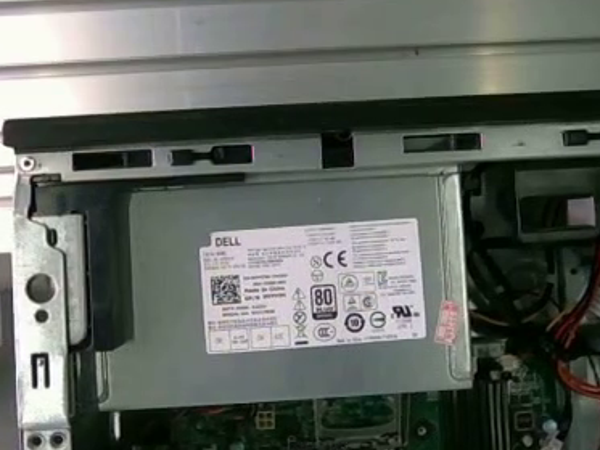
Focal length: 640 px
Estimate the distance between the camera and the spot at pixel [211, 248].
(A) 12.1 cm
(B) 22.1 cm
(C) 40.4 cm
(B) 22.1 cm

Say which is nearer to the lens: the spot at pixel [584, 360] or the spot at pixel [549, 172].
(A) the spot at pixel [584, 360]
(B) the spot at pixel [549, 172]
(B) the spot at pixel [549, 172]

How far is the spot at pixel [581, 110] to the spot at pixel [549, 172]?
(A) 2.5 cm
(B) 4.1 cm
(A) 2.5 cm

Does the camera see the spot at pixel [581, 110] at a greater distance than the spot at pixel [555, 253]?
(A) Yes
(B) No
(B) No

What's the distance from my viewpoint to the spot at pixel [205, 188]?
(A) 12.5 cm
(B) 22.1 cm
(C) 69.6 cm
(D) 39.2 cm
(B) 22.1 cm

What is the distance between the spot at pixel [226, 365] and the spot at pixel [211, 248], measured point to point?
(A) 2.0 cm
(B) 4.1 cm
(B) 4.1 cm

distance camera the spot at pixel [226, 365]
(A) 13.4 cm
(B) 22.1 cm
(B) 22.1 cm

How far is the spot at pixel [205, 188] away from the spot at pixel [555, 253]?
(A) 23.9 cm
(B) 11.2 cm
(A) 23.9 cm

